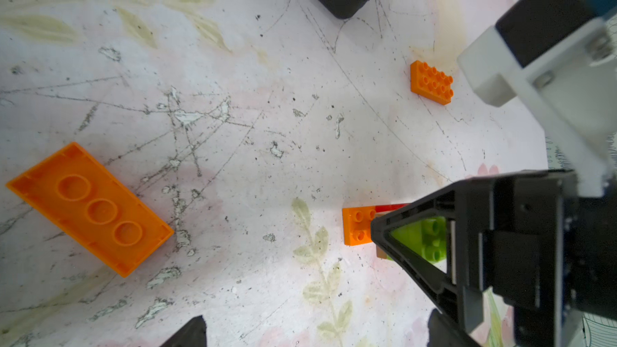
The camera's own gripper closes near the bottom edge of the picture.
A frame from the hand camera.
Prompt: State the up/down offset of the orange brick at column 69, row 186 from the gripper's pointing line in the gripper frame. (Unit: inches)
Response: 1.6 inches up

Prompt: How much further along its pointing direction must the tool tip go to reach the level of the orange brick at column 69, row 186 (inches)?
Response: around 1.7 inches

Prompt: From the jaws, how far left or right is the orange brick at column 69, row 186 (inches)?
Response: 4.9 inches left

